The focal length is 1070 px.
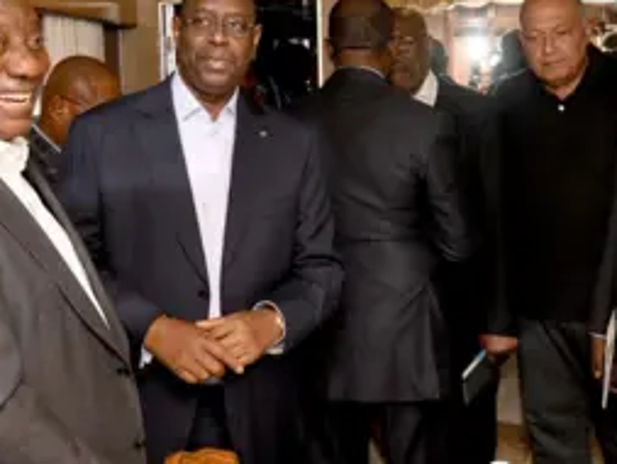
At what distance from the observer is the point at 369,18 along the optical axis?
3153 mm

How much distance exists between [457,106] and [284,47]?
4.74ft

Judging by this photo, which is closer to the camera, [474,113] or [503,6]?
[474,113]

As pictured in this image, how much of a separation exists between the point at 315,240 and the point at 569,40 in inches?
41.4

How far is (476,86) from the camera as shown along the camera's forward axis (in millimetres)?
5286

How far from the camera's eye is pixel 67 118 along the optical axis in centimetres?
415

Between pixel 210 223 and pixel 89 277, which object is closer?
pixel 89 277

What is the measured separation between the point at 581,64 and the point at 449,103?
1.14m

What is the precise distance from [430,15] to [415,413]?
2600 millimetres

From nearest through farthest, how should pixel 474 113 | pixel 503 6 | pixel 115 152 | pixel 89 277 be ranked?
pixel 89 277, pixel 115 152, pixel 474 113, pixel 503 6

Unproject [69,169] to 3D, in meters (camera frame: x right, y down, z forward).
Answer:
(-0.59, -0.15, 2.68)

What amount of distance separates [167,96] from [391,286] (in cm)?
93

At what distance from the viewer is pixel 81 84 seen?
4152 mm

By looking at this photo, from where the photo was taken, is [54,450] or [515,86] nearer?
[54,450]

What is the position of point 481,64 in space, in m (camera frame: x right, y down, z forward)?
(0.86, -0.83, 5.28)

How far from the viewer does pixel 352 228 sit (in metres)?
3.20

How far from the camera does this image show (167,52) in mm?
5616

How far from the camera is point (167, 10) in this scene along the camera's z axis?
558 cm

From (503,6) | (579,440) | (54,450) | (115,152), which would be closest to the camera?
(54,450)

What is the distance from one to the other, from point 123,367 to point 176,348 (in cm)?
57

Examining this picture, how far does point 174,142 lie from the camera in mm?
2650

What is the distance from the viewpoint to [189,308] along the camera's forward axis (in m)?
2.62

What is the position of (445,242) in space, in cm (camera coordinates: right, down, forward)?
(41, 3, 320)
